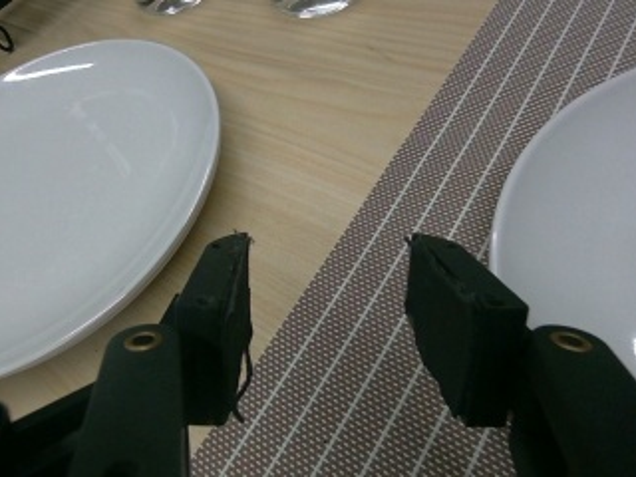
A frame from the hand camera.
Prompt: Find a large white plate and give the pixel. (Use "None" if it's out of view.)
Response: (40, 187)

